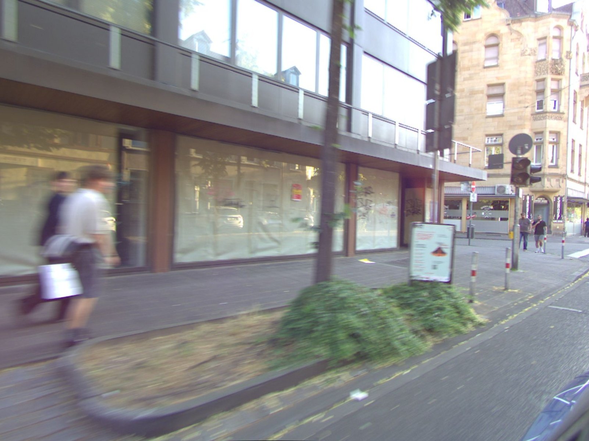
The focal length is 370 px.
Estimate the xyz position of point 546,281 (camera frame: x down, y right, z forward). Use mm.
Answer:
(1381, 5883, 8958)

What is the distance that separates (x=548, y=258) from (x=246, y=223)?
11.1 meters

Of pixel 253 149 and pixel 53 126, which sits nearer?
pixel 53 126

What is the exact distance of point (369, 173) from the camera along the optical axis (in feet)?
38.9

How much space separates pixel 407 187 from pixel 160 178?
35.5 ft

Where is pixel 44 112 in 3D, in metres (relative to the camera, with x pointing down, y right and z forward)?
(-1.69, -4.08, 5.70)

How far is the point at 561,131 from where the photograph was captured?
28392 millimetres

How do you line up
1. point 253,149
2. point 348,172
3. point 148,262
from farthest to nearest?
point 348,172 > point 253,149 > point 148,262

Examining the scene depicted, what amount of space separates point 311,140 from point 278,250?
9.35 ft

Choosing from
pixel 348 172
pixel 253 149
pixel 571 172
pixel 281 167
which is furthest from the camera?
pixel 571 172

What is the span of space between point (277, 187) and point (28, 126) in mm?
5320

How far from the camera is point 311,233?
400 inches

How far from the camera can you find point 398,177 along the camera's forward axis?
1311cm

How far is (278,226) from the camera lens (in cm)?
933

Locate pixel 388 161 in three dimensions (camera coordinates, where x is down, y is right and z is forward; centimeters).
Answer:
(-169, 277, 1104)

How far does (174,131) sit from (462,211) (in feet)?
92.5

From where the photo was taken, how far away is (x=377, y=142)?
11.9 m

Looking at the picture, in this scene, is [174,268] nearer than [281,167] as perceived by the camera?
Yes

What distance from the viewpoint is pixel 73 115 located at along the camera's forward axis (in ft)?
19.7

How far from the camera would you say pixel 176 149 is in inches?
287

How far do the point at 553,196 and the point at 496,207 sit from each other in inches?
181

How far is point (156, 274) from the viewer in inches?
270

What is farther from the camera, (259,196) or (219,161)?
(259,196)
